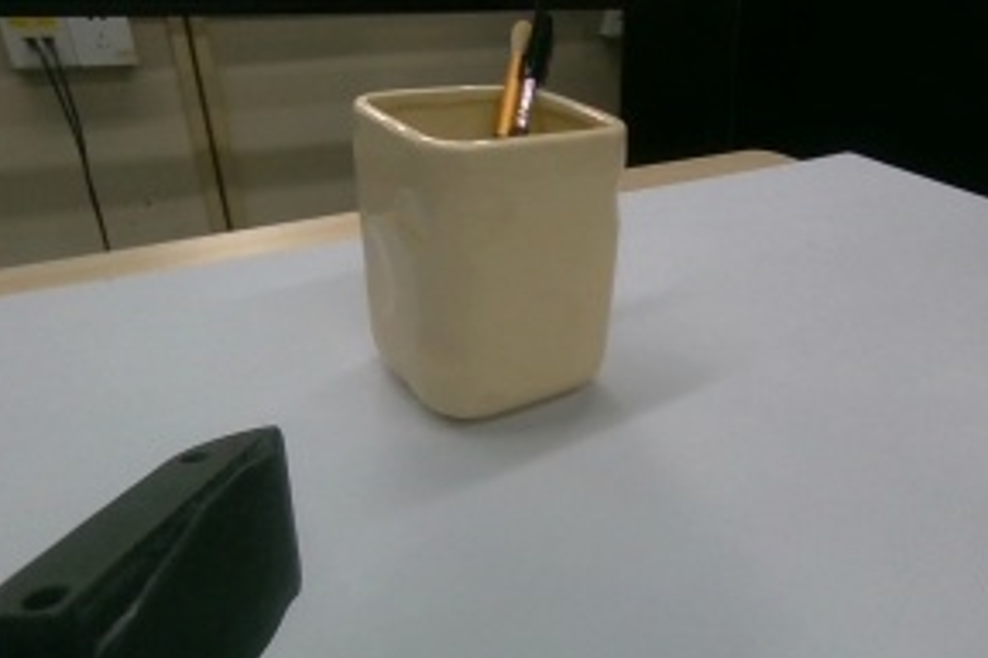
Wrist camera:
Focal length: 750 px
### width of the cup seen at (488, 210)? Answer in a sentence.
For the cup seen at (488, 210), the width is 3.7 inches.

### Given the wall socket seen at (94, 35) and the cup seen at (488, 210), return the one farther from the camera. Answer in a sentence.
Of the wall socket seen at (94, 35) and the cup seen at (488, 210), the one sitting further away is the wall socket.

